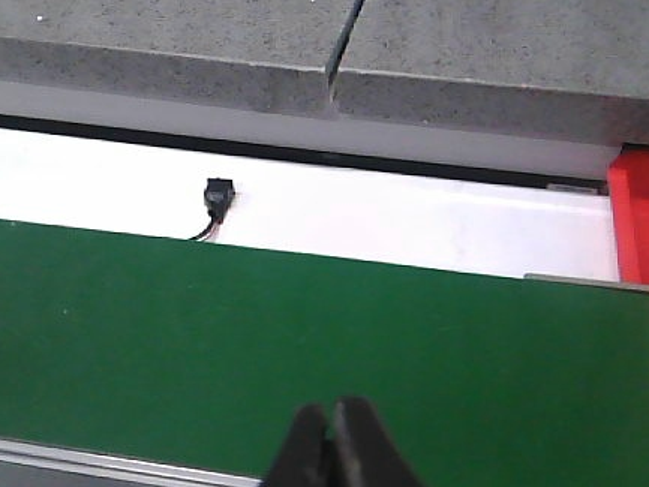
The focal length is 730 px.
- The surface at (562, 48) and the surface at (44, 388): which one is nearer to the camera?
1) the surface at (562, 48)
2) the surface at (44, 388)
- 2
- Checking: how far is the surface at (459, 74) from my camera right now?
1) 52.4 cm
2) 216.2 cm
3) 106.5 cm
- 1
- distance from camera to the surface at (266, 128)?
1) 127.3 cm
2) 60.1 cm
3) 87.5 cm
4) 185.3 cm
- 2
